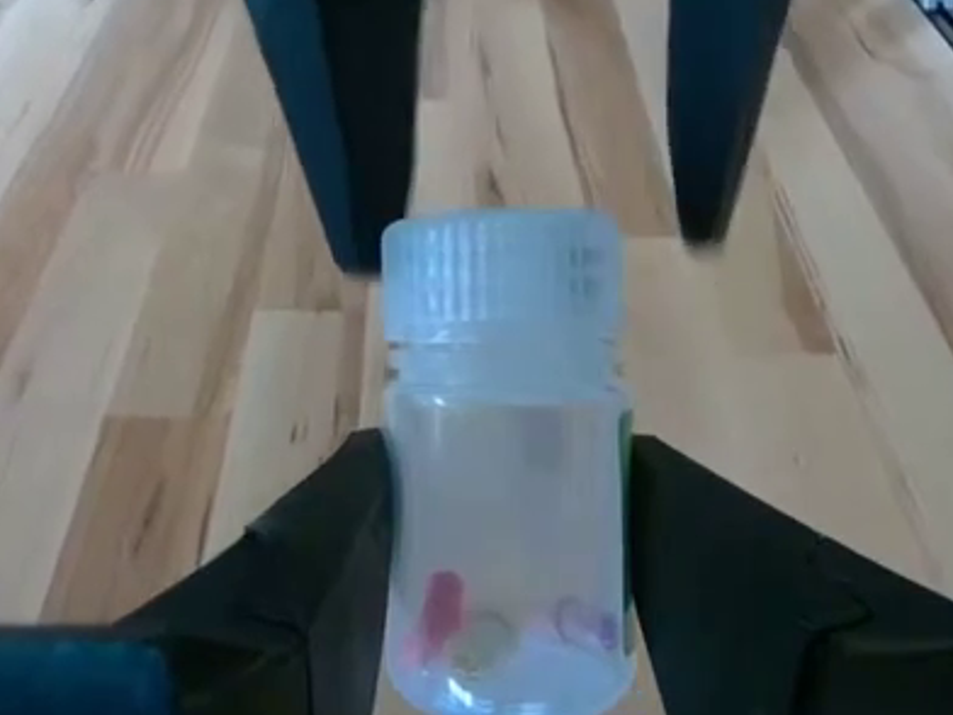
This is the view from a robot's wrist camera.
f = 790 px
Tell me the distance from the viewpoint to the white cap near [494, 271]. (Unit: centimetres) 9.8 centimetres.
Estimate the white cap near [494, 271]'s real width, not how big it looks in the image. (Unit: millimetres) 15 millimetres.
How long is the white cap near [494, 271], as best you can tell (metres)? 0.031 metres.
